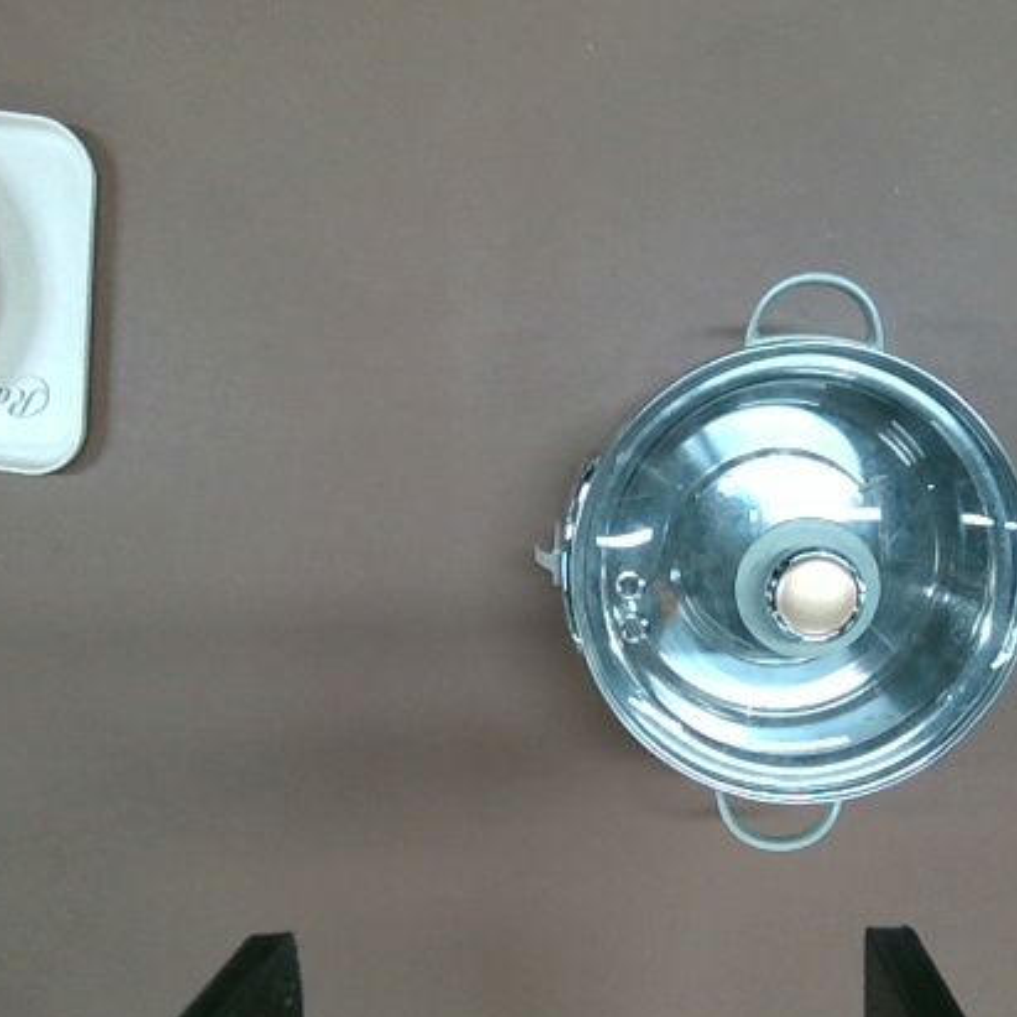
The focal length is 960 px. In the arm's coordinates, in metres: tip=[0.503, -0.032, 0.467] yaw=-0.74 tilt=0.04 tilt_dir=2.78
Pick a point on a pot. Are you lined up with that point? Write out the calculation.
Pot: at (793, 557)
Spot straight below the gripper: (648, 618)
Offset right in the picture ≈ 0.070 m
Offset up in the picture ≈ 0.039 m
Picture right, in the arm's axes = (cos(yaw), sin(yaw)) = (cos(-0.74), sin(-0.74)) = (0.738, -0.674)
Picture up, in the arm's axes = (-sin(yaw), cos(yaw)) = (0.674, 0.738)
Move = offset right × picture right + offset up × picture up = 0.070 × (0.738, -0.674) + 0.039 × (0.674, 0.738) = (0.078, -0.018) m
New position = tip + move = (0.503, -0.032) + (0.078, -0.018) = (0.581, -0.050) m
Distance to move = √(0.078² + (-0.018)²) = 0.080 m
Lined up (within 0.02 m)? 0.080 ≥ 0.02, so no
